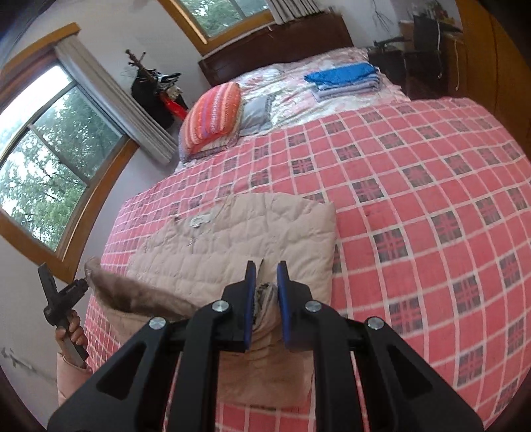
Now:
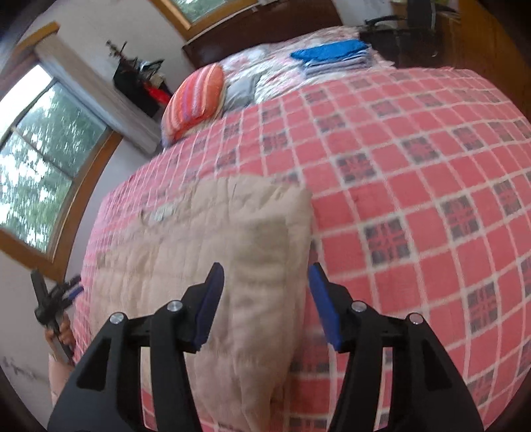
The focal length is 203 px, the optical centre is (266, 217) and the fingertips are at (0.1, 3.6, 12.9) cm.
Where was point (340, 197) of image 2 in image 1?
[355, 212]
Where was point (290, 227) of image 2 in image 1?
[320, 234]
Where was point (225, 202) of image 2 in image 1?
[263, 213]
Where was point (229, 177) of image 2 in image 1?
[265, 193]
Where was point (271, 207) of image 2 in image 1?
[305, 218]
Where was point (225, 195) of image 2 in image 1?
[263, 208]
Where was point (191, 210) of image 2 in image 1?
[230, 219]
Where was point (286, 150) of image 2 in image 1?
[312, 174]
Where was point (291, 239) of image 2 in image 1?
[322, 243]
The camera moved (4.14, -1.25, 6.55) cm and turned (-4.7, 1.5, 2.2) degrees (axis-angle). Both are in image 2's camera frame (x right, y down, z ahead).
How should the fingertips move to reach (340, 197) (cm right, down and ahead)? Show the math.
Same point in image 1: (355, 212)
Lens distortion: small
Corrected for the turn = (355, 212) rotated by (4.7, -1.5, -2.2) degrees = (349, 192)
Disparity in x = 349 - 340 = 9 px, too small to triangulate
Depth by eye ≈ 21.7 cm
Right of the camera ≈ 8.2 cm
Down from the camera ≈ -2.3 cm
Offset = (right, down, depth) - fingertips = (8.2, -2.3, 21.7) - (0.1, 3.6, 12.9) = (8.1, -5.9, 8.8) cm
If I closed now, would that point be between the fingertips? no
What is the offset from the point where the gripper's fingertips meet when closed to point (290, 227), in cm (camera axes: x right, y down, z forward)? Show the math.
Same point in image 1: (320, 234)
Lens distortion: too large to triangulate
Depth by eye ≈ 19.5 cm
Right of the camera = (x - centre x) * depth / focal length = (290 - 266) * 19.5 / 203 = 2.3 cm
Down from the camera = (y - centre y) * depth / focal length = (227 - 217) * 19.5 / 203 = 1.0 cm
Offset = (right, down, depth) - fingertips = (2.3, 1.0, 19.5) - (0.1, 3.6, 12.9) = (2.2, -2.6, 6.6) cm
If I closed now, would that point be between the fingertips? no
